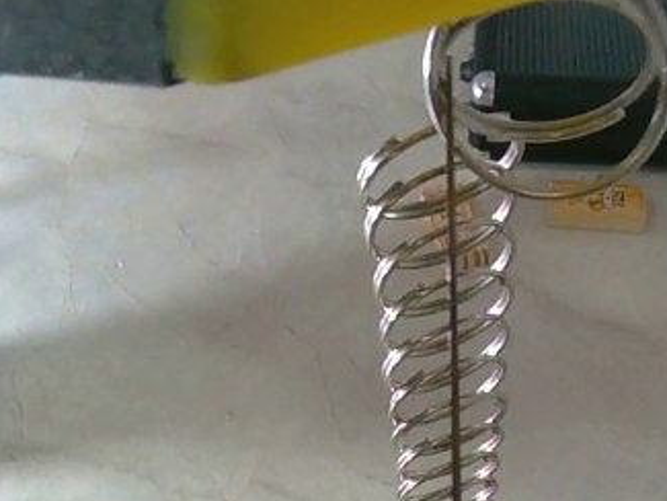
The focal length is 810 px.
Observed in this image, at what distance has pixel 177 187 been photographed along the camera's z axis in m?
0.56

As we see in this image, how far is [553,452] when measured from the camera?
39.5 cm

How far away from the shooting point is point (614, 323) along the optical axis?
0.45 meters

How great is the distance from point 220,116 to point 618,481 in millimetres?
383

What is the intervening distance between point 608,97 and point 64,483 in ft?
1.25

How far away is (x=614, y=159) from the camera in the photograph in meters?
0.52

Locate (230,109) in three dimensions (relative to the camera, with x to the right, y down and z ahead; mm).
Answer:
(-72, -100, 617)

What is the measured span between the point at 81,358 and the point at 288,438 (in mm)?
133

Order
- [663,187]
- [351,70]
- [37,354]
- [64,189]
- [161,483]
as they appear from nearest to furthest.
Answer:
1. [161,483]
2. [37,354]
3. [663,187]
4. [64,189]
5. [351,70]

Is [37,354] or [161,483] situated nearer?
[161,483]

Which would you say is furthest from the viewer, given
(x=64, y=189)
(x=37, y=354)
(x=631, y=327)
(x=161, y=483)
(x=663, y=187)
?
(x=64, y=189)

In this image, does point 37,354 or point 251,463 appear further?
point 37,354

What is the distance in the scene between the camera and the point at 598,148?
52.0 centimetres

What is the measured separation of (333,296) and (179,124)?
0.20 metres

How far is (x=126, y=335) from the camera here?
18.89 inches

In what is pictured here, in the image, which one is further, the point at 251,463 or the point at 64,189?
the point at 64,189

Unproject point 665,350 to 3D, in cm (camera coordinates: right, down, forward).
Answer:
(18.6, 5.5, 43.1)

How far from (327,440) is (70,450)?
0.13 metres

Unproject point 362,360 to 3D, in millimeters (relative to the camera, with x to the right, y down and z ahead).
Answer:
(16, 61, 449)

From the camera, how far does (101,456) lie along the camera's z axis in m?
0.42

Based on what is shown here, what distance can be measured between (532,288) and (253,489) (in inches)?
7.81

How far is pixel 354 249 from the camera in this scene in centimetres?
50.7

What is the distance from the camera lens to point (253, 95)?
0.63 metres
